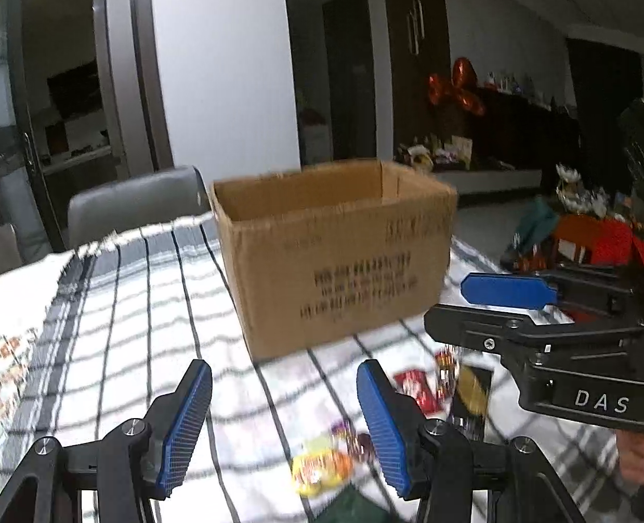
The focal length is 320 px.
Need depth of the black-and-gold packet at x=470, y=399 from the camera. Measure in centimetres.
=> 24.6
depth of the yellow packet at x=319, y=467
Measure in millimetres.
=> 195
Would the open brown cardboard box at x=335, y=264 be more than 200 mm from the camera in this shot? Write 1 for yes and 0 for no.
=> 1
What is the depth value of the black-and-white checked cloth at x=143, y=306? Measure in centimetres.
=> 39.3
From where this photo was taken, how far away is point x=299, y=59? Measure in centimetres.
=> 321.0
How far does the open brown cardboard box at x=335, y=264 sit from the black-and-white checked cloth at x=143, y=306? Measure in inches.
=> 11.4
